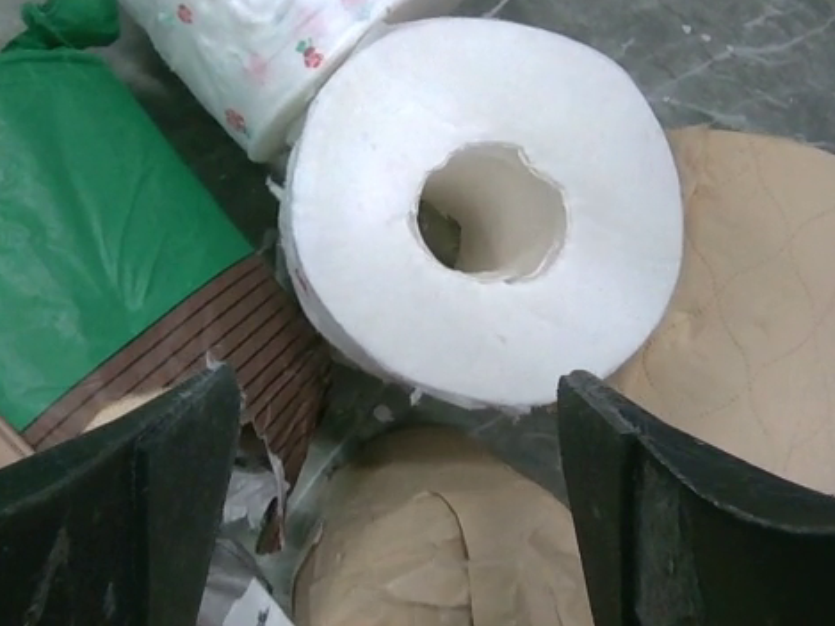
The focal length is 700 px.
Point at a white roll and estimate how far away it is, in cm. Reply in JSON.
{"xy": [501, 123], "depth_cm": 19.0}
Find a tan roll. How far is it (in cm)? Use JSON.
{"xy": [440, 550], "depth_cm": 18.2}
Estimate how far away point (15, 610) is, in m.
0.073
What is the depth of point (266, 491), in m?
0.219
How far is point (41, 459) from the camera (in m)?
0.095
